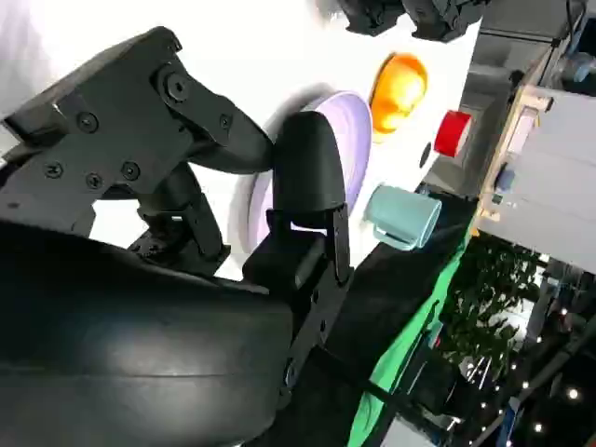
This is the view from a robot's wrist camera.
Given 1 meter, is point (507, 190) nearer the camera than that?
No
I'm checking: point (513, 254) further than 3 meters from the camera?
Yes
Does the gap between the lens and point (467, 63) exceed 1 meter?
No
please estimate depth for point (518, 291)
Tell me briefly.
The depth is 4.3 meters.
I need to know: is point (81, 20) over 0.3 meters from the camera?
No
What's the depth to point (429, 74)? Tell me briefly.
Approximately 0.6 meters.
Depth estimate for point (523, 340), please. Tell me briefly.
Approximately 4.9 meters.
